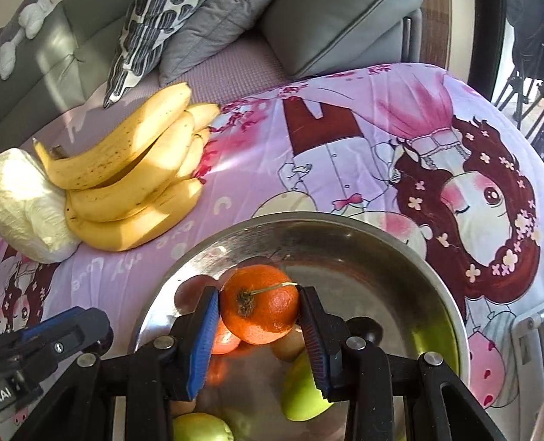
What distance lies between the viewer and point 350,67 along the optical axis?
1.183ft

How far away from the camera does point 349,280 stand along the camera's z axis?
18.5cm

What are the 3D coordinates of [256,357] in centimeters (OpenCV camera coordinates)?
(-1.0, 10.0, 17.4)

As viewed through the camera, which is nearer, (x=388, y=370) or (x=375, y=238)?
(x=388, y=370)

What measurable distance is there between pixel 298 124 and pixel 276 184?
0.09 m

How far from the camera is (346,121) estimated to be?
0.913ft

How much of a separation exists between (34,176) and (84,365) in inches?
10.09

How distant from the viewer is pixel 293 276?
199 millimetres

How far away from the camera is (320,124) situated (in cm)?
28.6

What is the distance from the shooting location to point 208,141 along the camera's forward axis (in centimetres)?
32.6

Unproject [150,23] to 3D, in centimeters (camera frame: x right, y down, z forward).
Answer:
(-21.4, -36.2, 34.1)

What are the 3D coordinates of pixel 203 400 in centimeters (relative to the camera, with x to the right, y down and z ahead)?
(-5.0, 13.7, 16.2)

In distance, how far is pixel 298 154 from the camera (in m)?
0.27

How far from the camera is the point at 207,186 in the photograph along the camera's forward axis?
0.909 ft

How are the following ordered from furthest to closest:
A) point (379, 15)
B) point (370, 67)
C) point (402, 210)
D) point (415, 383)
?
point (370, 67) → point (379, 15) → point (402, 210) → point (415, 383)

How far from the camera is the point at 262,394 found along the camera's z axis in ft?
0.52

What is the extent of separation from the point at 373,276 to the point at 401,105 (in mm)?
219

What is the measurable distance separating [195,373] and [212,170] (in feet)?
0.81

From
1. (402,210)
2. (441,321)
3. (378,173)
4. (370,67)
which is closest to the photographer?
(441,321)

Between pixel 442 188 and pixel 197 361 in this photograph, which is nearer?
pixel 197 361

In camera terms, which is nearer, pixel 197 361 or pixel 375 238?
pixel 197 361

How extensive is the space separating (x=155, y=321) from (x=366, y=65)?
0.46m

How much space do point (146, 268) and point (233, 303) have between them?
0.17 m
